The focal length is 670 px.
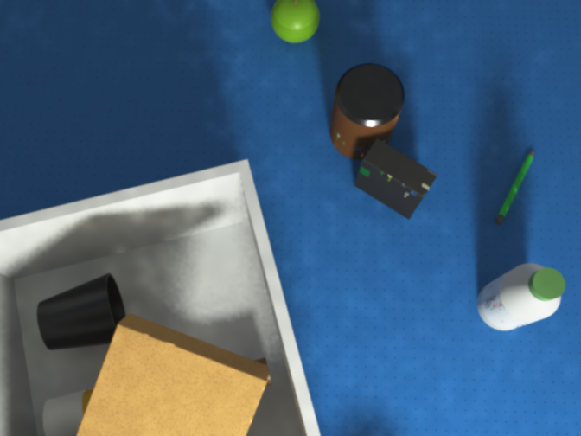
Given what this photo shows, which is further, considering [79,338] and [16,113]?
[16,113]

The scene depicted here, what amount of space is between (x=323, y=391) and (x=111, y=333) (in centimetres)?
23.8

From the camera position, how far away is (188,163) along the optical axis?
810 mm

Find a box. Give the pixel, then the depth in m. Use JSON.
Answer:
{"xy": [393, 178], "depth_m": 0.713}

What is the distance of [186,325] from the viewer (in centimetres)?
75.4

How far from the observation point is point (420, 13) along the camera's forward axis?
2.848ft

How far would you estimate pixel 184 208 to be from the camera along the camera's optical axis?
687mm

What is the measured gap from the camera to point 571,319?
2.502 feet

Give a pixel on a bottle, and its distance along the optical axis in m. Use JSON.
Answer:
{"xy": [520, 297], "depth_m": 0.655}

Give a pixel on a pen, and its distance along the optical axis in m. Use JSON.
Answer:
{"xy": [514, 189], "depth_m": 0.796}

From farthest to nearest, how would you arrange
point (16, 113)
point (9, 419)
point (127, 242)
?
point (16, 113) → point (127, 242) → point (9, 419)

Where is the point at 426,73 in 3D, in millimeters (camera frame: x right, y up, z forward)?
(171, 182, 845)

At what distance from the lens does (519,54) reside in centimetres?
85.3

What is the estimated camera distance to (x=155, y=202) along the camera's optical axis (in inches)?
25.44

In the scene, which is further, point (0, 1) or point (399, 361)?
point (0, 1)

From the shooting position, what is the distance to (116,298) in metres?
0.753

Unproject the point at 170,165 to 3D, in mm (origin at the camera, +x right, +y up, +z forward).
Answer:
(-145, 63, 809)

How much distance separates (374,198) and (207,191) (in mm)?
232

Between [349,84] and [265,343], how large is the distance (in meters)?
0.298

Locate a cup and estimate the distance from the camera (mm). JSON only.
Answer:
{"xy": [81, 315], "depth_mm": 685}

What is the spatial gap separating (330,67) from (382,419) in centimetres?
42.9
